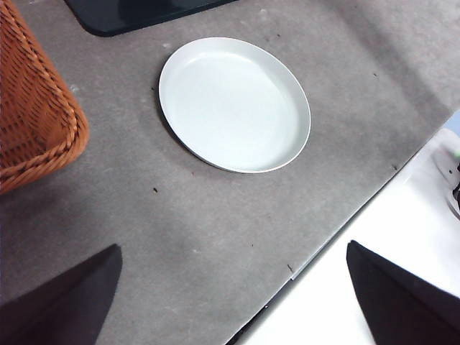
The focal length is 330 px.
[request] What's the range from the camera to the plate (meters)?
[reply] roughly 0.398 meters
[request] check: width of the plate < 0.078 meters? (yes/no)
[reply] no
